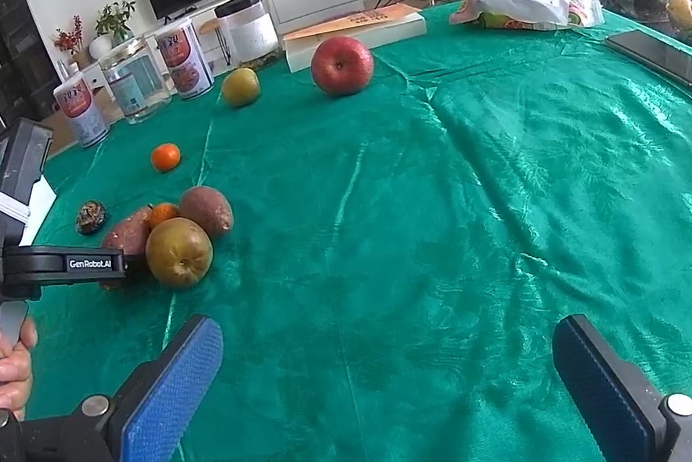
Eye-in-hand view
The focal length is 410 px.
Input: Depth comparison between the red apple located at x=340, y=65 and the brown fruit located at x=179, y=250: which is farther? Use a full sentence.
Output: Comparing the red apple located at x=340, y=65 with the brown fruit located at x=179, y=250, the object at greater depth is the red apple.
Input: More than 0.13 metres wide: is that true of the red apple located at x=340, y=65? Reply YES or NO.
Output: NO.
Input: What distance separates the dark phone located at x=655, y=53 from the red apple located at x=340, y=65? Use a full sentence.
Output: distance from the dark phone located at x=655, y=53 to the red apple located at x=340, y=65 is roughly 0.372 metres
